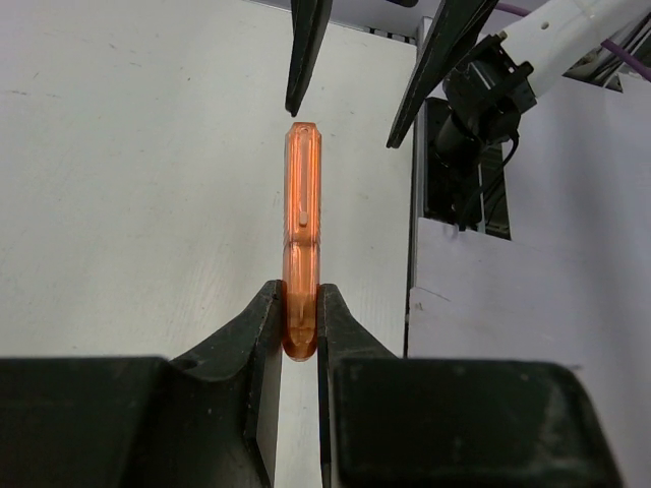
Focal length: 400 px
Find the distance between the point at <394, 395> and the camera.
about 0.033 meters
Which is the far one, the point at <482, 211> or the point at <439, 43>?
the point at <482, 211>
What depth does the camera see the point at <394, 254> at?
about 0.440 meters
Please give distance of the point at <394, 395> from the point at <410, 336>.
about 0.382 meters
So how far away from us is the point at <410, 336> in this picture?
about 0.397 meters
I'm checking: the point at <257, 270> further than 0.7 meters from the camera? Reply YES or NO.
NO
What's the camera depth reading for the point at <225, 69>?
about 0.527 meters
